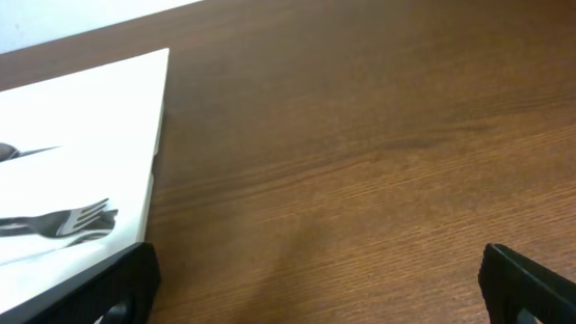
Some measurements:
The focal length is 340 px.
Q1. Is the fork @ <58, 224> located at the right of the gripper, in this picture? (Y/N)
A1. N

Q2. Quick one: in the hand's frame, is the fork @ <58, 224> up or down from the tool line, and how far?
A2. down 11.3 centimetres

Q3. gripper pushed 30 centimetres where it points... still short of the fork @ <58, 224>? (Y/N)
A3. N

